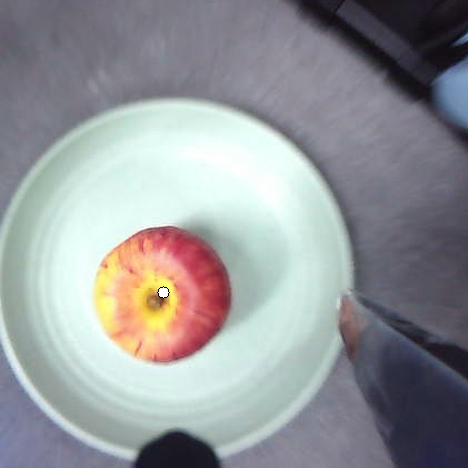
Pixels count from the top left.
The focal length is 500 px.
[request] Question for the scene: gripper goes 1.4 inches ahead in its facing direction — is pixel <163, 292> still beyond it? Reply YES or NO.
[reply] YES.
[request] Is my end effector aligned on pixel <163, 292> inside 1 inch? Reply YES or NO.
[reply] NO.
